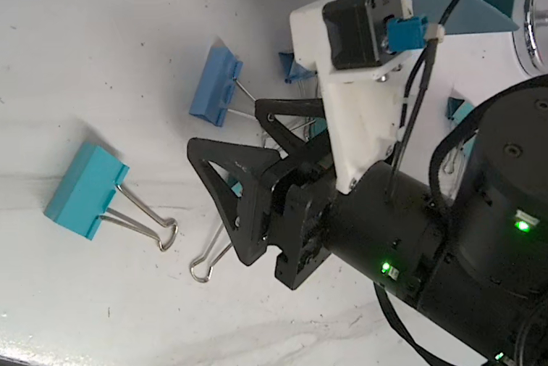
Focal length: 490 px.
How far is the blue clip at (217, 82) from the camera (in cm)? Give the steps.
Real span ≈ 5.3 cm
Endpoints: (205, 118), (229, 51)
Apparent span = sqrt((229 - 205)^2 + (118 - 51)^2) = 71 px
Distance from the camera = focal length * real span / apparent span = 490 * 5.3 / 71 = 36.6 cm
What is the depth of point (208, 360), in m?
0.391
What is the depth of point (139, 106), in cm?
34.4
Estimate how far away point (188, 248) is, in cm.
37.4
